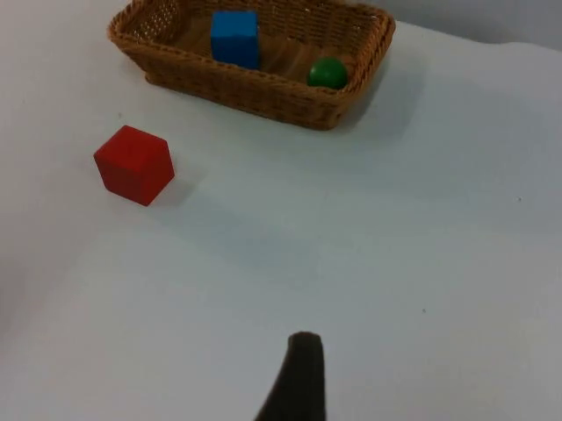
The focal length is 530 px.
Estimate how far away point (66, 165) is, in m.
0.553
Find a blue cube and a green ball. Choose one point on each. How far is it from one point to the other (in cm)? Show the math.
Blue cube: pixel (234, 38), depth ≈ 59.1 cm
Green ball: pixel (328, 73), depth ≈ 57.1 cm
Gap in the image plane ≈ 11.0 cm
Depth gap = 59.1 − 57.1 = 2.0 cm
Straight-line distance = √(gap in the image plane² + depth gap²) = √(11.0² + 2.0²) = 11.2 cm
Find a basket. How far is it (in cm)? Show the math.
Location: (262, 97)
Edge pixels: (137, 65), (379, 65)
Size in the image = 379 − 137 = 242 px
Actual size ≈ 26.9 cm
Depth = focal length × actual size ÷ size in the image = 530 × 26.9 ÷ 242 = 58.9 cm
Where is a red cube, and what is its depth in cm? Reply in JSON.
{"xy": [134, 164], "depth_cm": 48.3}
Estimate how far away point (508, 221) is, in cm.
51.2
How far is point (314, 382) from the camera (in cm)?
9.4
